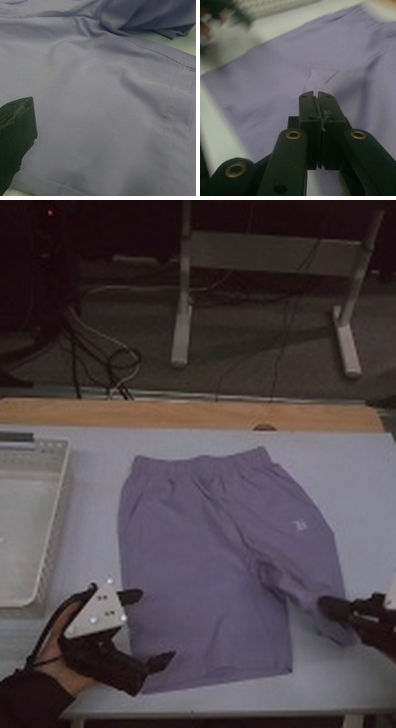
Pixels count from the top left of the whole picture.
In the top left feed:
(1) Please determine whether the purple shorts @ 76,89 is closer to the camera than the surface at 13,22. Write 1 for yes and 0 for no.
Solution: 1
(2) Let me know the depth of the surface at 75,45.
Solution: 250 mm
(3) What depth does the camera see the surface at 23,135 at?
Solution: 77 mm
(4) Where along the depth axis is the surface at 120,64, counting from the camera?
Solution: 227 mm
